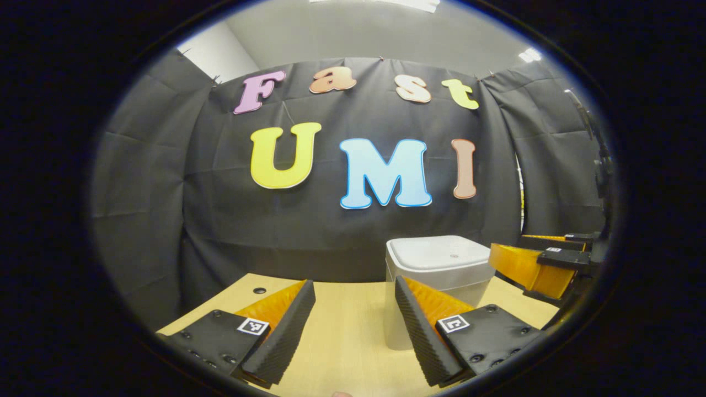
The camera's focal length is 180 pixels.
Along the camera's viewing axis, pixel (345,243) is 741 millimetres out.
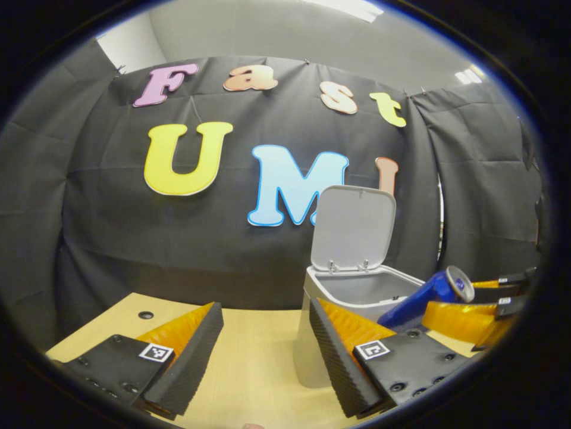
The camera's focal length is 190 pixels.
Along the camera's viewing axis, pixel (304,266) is 707 millimetres out.
